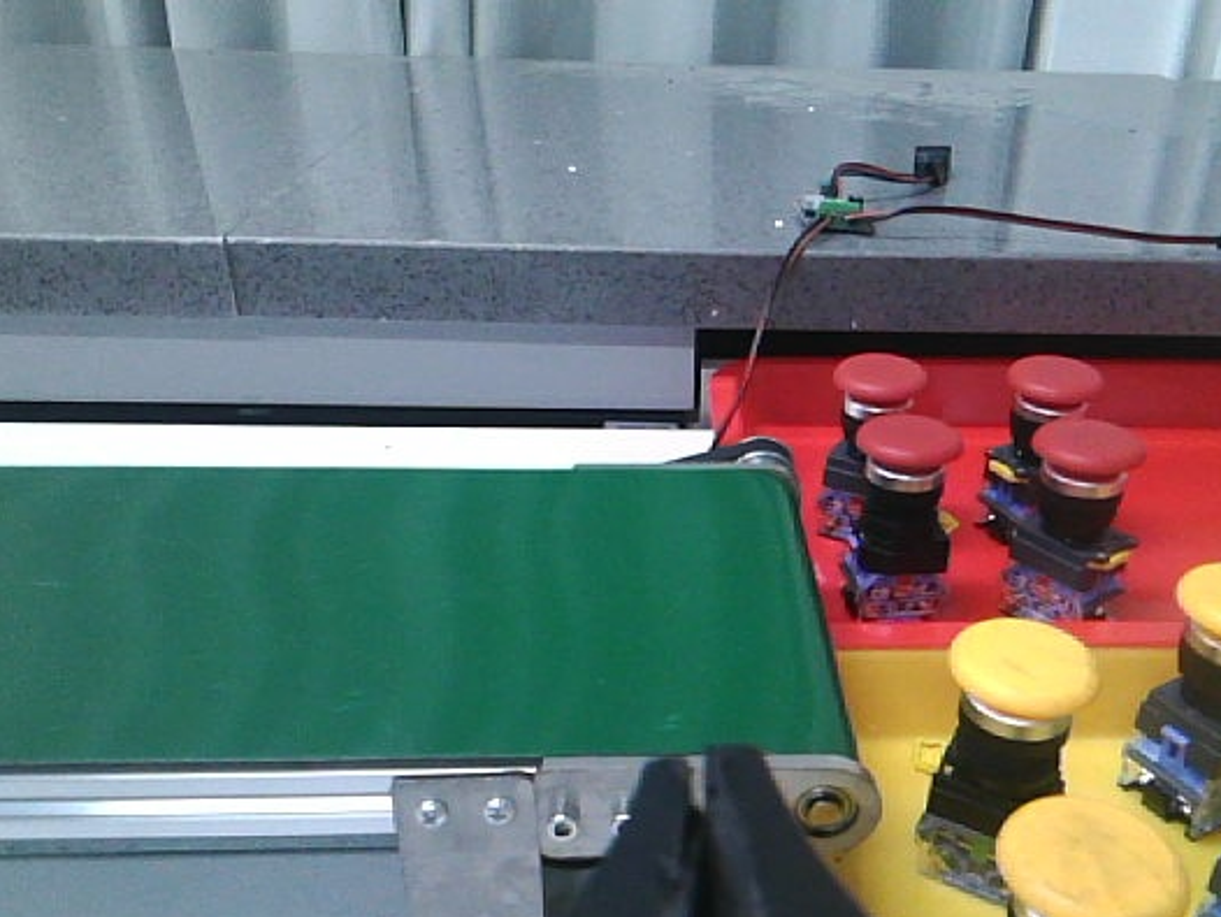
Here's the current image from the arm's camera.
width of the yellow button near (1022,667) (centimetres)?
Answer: 3.6cm or so.
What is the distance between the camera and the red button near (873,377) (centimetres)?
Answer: Roughly 45.6cm.
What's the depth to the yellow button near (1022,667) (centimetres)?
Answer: Close to 29.2cm.
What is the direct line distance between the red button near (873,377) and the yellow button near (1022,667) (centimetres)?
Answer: It comes to 19.1cm.
